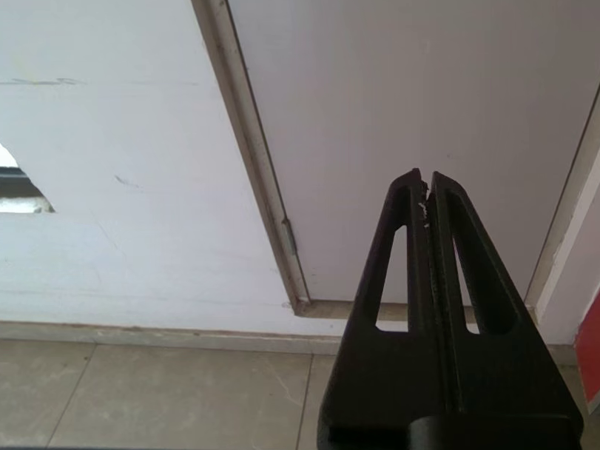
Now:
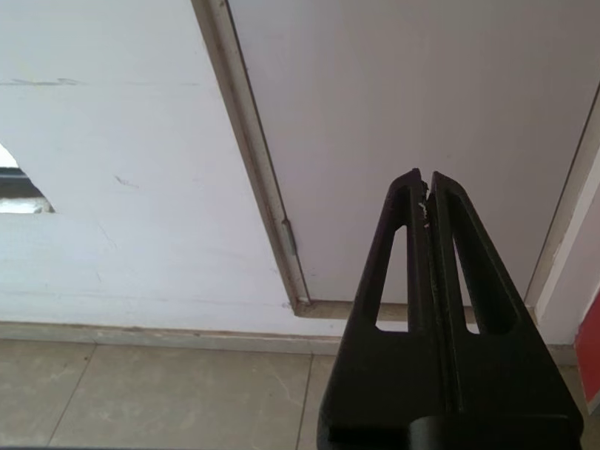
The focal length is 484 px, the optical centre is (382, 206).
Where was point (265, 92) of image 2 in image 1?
[265, 91]
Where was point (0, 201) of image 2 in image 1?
[0, 201]
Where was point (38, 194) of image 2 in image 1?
[38, 193]
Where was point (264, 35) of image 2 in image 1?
[264, 35]
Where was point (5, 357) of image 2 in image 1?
[5, 356]
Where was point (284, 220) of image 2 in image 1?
[284, 220]
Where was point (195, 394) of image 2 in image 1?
[195, 394]
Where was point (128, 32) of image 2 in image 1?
[127, 32]
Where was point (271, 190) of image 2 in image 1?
[271, 190]
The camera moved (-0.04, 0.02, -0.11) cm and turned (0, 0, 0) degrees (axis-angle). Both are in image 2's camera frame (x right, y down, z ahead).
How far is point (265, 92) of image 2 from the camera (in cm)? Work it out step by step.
Match in image 1: (265, 91)
Lens distortion: small
Without the rotation = (265, 91) rotated by (0, 0, 0) degrees = (265, 91)
Parallax in y = 91 − 92 = -1 px, too small to triangulate
Depth ≈ 70.4 cm
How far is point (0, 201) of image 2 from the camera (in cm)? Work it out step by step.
Match in image 1: (0, 201)
Lens distortion: small
Without the rotation = (0, 201) rotated by (0, 0, 0) degrees = (0, 201)
Parallax in x = 0 − 0 = 0 px, too small to triangulate
Depth ≈ 90.6 cm
